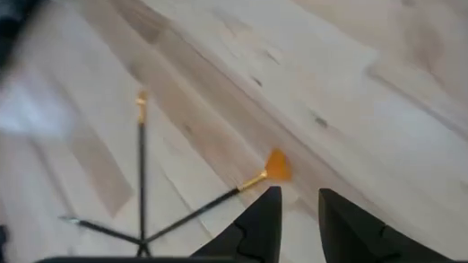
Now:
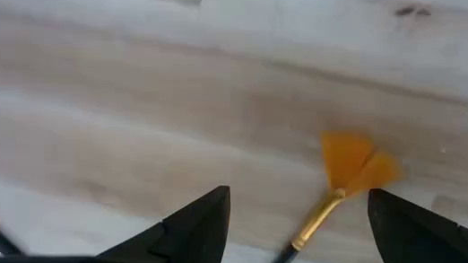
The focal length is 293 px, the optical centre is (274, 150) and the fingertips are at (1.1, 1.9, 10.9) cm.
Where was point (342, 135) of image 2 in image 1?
[278, 152]
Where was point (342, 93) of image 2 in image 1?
[286, 137]
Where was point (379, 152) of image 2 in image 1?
[287, 165]
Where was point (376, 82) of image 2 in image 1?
[299, 139]
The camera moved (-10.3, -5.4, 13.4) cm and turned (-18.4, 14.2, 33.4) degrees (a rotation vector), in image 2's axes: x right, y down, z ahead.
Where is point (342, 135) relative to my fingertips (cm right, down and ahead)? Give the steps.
In image 1: (278, 152)
Lens distortion: small
Corrected for the turn = (278, 152) rotated by (18.4, -14.2, -33.4) degrees = (178, 78)
Parallax in x = 178 - 342 = -164 px
Pixels from centre = 178 - 274 = -96 px
Depth = (focal length * move right - pixels from centre * move ahead) / parallax = (293 * (-10.3) - (-96) * 13.4) / (-164) = (-3017.9 - (-1286.4)) / (-164) = -1731.5 / (-164) = 10.6 cm
Right of the camera = (x - centre x) * depth / focal length = (342 - 274) * 10.6 / 293 = 2.5 cm
Down from the camera = (y - centre y) * depth / focal length = (135 - 150) * 10.6 / 293 = -0.5 cm
From the fingertips = (right, down, depth) - fingertips = (2.5, -0.5, 10.6) - (1.1, 1.9, 10.9) = (1.4, -2.4, -0.3) cm
Would the fingertips close on that exact spot? no
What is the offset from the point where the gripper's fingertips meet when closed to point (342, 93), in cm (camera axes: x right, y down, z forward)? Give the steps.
In image 1: (286, 137)
Lens distortion: small
Corrected for the turn = (286, 137) rotated by (18.4, -14.2, -33.4) degrees = (175, 59)
Parallax in x = 175 - 342 = -167 px
Pixels from centre = 175 - 274 = -99 px
Depth = (focal length * move right - pixels from centre * move ahead) / parallax = (293 * (-10.3) - (-99) * 13.4) / (-167) = (-3017.9 - (-1326.6)) / (-167) = -1691.3 / (-167) = 10.1 cm
Right of the camera = (x - centre x) * depth / focal length = (342 - 274) * 10.1 / 293 = 2.3 cm
Down from the camera = (y - centre y) * depth / focal length = (93 - 150) * 10.1 / 293 = -2.0 cm
From the fingertips = (right, down, depth) - fingertips = (2.3, -2.0, 10.1) - (1.1, 1.9, 10.9) = (1.2, -3.9, -0.8) cm
Would the fingertips close on that exact spot? no
